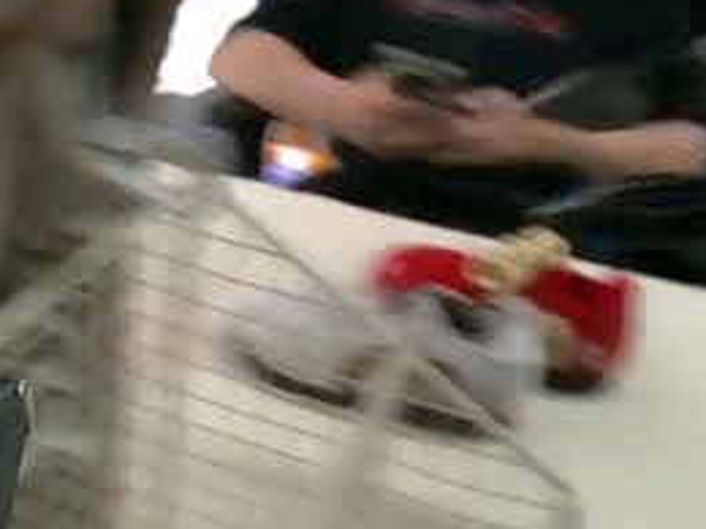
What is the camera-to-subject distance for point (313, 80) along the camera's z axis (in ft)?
3.96

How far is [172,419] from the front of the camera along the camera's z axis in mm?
401

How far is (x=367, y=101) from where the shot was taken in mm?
1124

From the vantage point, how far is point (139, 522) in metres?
0.41

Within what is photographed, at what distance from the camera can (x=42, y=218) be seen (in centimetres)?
25.6

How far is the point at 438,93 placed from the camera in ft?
3.57

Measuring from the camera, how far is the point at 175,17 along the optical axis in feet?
0.91

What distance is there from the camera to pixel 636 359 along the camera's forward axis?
2.251 feet
